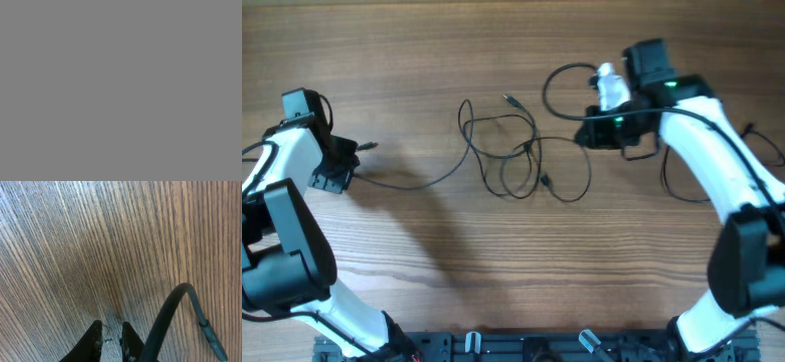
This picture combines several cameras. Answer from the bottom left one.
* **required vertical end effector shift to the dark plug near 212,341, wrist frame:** down 2.5 centimetres
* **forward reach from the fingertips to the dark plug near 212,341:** 1.3 centimetres
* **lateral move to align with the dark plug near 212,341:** right 7.2 centimetres
